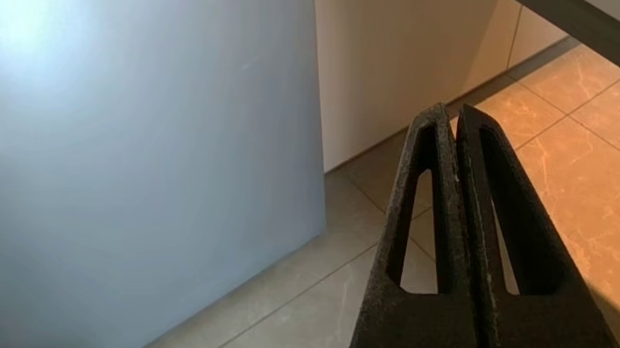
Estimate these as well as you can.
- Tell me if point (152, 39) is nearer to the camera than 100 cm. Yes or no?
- yes
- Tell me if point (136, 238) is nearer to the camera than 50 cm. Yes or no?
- no
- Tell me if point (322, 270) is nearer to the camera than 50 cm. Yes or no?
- no
